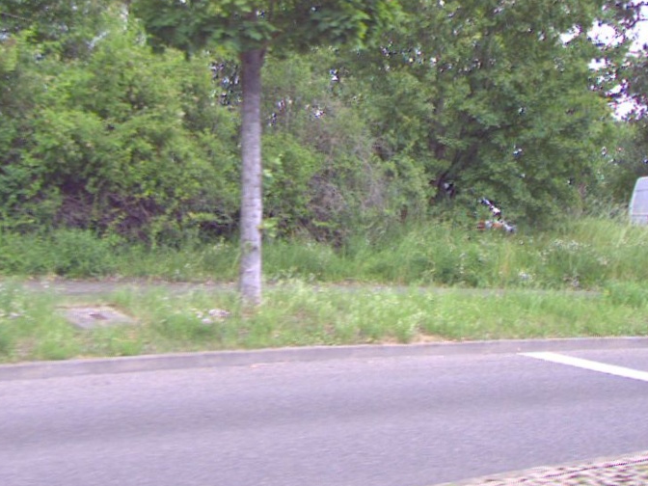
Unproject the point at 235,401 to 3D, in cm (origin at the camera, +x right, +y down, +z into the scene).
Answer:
(-71, 120, 745)

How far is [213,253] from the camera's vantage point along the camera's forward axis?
16.6 metres

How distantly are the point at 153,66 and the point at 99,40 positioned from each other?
3.54 ft

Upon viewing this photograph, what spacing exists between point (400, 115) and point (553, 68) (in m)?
4.04

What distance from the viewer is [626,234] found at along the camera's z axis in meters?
20.8

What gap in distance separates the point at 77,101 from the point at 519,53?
1124 centimetres

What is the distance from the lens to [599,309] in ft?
46.4

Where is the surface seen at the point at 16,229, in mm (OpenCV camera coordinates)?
(-4855, -210, 14462)

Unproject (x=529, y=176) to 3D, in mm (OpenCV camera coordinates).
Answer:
(4387, -1401, 21740)

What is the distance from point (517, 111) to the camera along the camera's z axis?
2160 centimetres

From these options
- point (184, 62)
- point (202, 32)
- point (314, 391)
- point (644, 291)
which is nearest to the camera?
point (314, 391)

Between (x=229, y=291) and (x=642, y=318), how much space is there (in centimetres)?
586

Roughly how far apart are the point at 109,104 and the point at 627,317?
8765 mm

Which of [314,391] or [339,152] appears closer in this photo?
[314,391]

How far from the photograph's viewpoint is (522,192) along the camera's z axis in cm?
2094

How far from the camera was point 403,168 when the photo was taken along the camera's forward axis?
21.6 m

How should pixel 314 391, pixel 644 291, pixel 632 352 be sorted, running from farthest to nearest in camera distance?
pixel 644 291 → pixel 632 352 → pixel 314 391

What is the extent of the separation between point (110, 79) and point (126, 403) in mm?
9940

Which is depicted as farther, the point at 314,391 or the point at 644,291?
the point at 644,291

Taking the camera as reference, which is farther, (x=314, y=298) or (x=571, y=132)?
(x=571, y=132)

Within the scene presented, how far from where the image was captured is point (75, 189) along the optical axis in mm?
15634

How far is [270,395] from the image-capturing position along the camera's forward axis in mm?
7892

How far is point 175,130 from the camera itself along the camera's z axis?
53.2 feet
